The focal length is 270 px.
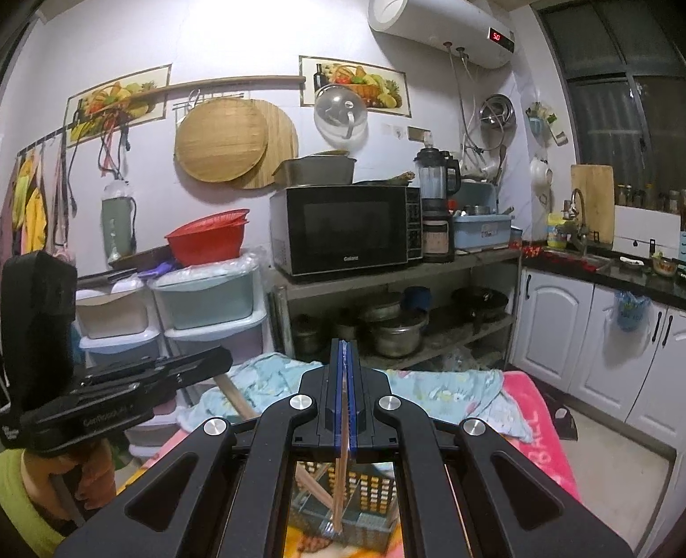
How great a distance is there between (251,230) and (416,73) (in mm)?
1242

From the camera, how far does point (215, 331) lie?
2.420 ft

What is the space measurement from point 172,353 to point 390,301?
0.84 metres

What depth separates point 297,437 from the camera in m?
0.07

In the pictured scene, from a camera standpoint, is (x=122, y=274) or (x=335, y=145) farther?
(x=335, y=145)

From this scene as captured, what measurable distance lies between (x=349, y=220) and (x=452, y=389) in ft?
1.81

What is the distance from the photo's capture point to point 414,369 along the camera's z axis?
1030 millimetres

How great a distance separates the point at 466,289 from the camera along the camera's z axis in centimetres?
144.3

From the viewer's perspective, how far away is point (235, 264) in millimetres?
724

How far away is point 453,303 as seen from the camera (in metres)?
1.49

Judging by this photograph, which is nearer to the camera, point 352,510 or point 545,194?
point 352,510

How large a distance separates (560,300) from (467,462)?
4.520 feet

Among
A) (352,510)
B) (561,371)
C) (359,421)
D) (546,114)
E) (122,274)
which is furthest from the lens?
(546,114)

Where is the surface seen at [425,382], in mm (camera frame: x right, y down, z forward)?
(205, 255, 622)

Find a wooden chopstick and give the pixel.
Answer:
(341, 482)

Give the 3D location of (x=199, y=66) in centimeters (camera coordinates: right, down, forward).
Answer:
(-62.5, -92.8, 79.1)

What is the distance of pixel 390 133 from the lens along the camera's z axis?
119.9 cm

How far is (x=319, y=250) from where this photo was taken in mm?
800

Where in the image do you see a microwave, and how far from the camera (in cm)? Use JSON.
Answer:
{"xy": [346, 228], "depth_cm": 81.2}
